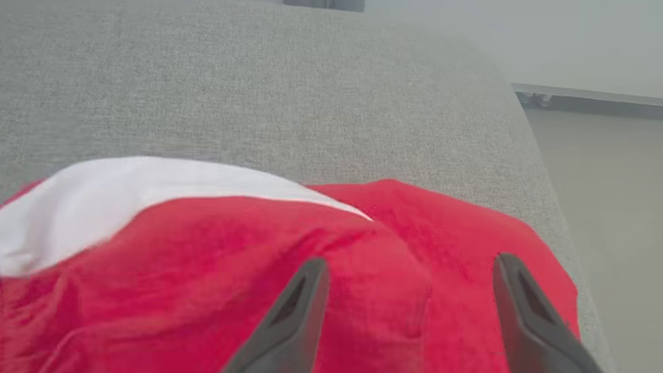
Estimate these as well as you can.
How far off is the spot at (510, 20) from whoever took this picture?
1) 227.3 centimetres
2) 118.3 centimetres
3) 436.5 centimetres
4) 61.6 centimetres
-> 4
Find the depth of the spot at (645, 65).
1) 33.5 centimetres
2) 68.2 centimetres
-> 2
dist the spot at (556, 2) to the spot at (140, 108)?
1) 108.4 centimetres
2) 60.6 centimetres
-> 2
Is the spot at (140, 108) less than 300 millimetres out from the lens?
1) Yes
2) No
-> 1
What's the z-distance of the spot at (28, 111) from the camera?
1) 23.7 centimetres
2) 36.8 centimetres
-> 1
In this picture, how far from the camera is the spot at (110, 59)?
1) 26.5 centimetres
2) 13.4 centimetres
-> 1
